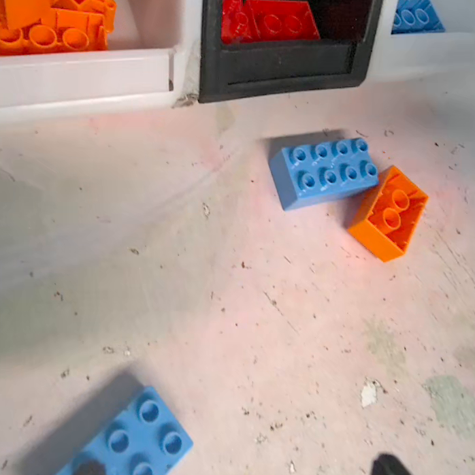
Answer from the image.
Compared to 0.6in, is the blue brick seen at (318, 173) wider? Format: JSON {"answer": true}
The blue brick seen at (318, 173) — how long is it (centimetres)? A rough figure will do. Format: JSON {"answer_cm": 6}
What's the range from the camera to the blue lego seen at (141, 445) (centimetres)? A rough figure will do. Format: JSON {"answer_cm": 19}
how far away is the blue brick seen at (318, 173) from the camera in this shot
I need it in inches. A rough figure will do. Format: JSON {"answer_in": 11}
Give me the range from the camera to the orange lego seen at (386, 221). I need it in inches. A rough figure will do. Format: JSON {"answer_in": 11}
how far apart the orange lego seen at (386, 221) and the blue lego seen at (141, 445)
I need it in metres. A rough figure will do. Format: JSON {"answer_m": 0.19}
